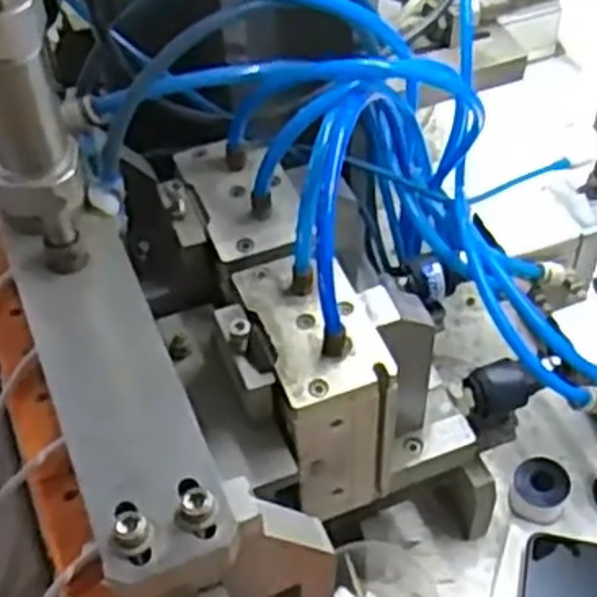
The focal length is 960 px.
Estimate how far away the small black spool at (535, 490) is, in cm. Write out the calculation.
Endpoints: (540, 456), (540, 524)
Real span ~ 3.6 cm
Apparent span = 524 - 456 = 68 px
Depth = focal length * real span / apparent span = 960 * 3.6 / 68 = 50.8 cm
